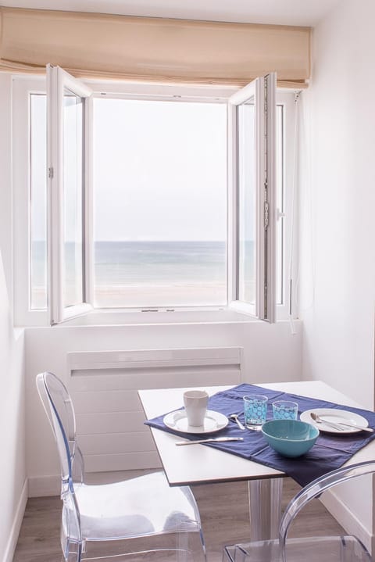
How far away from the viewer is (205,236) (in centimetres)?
318

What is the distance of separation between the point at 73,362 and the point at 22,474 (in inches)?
23.4

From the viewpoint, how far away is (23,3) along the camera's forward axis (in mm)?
2539

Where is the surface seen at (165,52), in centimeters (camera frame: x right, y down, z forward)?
(-12, -119, 273)

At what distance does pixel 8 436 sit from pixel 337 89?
2.18 m

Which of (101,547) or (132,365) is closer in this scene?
(101,547)

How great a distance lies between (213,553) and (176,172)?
2021 mm

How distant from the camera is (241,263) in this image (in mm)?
2939

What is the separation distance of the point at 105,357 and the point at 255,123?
141 centimetres

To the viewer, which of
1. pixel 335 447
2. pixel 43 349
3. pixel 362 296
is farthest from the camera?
pixel 43 349

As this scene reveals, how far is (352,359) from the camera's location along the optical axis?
7.85 feet

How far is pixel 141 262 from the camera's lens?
3.12 m

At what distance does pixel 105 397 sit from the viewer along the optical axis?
273cm

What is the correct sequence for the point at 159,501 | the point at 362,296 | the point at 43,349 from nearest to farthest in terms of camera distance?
the point at 159,501
the point at 362,296
the point at 43,349

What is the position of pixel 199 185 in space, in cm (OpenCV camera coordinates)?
(7, -57, 316)

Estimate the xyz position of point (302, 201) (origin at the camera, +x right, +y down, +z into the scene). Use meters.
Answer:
(0.65, -0.45, 2.96)

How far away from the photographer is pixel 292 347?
116 inches

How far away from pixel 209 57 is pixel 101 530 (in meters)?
2.31

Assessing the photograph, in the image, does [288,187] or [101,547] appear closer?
[101,547]

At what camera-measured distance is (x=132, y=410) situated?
108 inches

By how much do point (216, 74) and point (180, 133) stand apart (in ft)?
1.42

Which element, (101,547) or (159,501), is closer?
(159,501)

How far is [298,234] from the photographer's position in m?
3.02
